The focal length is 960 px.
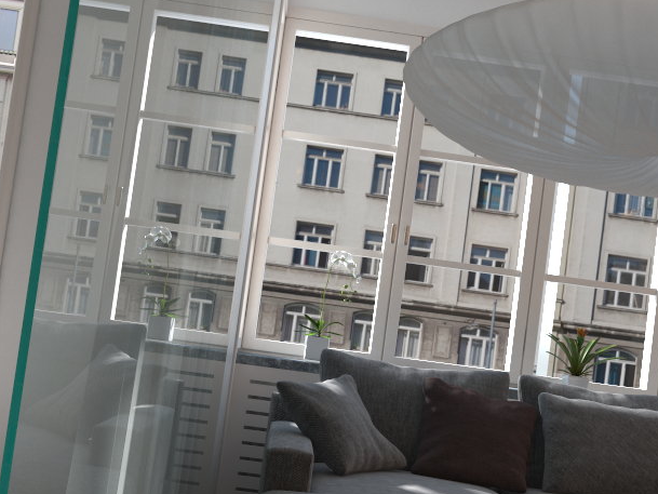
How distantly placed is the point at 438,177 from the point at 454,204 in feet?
6.66

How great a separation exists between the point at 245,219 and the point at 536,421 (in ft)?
4.87

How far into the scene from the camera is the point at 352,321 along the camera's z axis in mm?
60545

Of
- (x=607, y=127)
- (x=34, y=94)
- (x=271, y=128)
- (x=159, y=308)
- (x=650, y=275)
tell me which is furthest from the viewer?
(x=650, y=275)

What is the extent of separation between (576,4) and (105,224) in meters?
1.13

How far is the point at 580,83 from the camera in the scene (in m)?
1.96

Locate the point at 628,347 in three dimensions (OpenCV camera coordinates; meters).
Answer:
(16.45, 5.53, 52.32)

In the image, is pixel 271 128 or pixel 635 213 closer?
pixel 271 128

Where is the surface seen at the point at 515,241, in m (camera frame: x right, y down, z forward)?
(11.33, -0.31, 58.00)

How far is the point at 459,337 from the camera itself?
5825 centimetres

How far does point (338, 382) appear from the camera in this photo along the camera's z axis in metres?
3.83

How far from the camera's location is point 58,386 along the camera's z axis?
0.97 meters

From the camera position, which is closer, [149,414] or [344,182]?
[149,414]

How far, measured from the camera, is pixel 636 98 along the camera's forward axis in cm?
196

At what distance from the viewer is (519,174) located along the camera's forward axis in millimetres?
58485

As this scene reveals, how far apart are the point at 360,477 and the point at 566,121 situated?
1.78m

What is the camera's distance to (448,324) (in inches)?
2308

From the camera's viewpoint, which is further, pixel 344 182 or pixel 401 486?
pixel 344 182

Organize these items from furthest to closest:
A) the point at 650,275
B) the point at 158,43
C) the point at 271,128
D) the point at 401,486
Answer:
the point at 650,275, the point at 271,128, the point at 401,486, the point at 158,43

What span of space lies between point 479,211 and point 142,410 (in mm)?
58315

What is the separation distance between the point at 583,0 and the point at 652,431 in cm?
252

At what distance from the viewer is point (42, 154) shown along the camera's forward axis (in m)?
3.72

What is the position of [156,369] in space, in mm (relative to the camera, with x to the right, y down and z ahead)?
(-307, 217, 1689)
